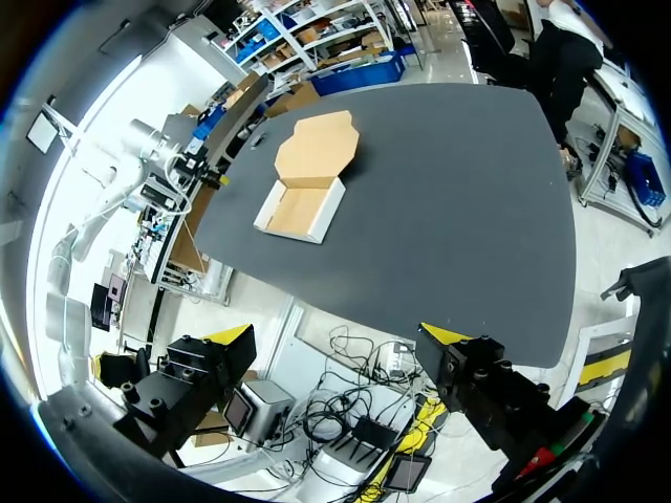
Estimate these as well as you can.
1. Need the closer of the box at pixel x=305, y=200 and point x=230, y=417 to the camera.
The box at pixel x=305, y=200
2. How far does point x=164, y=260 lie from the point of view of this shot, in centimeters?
Around 118.0 centimeters
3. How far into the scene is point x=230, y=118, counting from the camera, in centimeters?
Around 172.4 centimeters
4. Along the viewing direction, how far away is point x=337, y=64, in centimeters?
Around 197.1 centimeters
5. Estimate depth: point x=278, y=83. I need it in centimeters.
Around 272.0 centimeters
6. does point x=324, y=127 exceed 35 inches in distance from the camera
No
